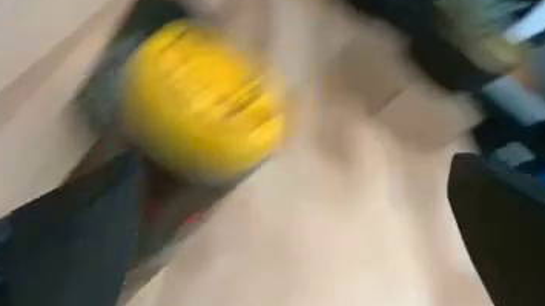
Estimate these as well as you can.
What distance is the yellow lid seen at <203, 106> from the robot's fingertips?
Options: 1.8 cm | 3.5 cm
3.5 cm
